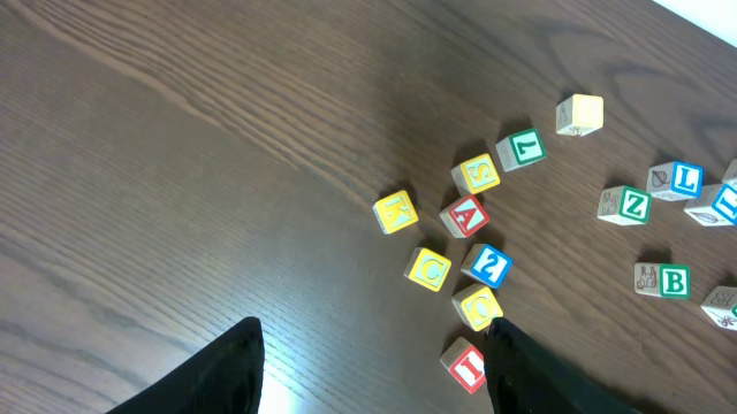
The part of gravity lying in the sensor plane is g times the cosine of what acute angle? About 83 deg
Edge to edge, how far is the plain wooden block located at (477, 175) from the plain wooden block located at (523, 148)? About 2.0 centimeters
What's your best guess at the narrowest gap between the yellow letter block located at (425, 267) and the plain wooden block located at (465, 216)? About 2.3 centimeters
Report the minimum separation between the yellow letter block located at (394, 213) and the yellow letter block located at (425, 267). About 2.3 centimeters
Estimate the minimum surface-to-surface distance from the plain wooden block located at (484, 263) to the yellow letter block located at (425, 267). About 1.8 centimeters
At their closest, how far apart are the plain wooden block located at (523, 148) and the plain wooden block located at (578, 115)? About 3.6 centimeters
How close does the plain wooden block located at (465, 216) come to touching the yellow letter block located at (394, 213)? About 2.6 centimeters
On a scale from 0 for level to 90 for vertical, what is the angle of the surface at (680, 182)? About 3 deg
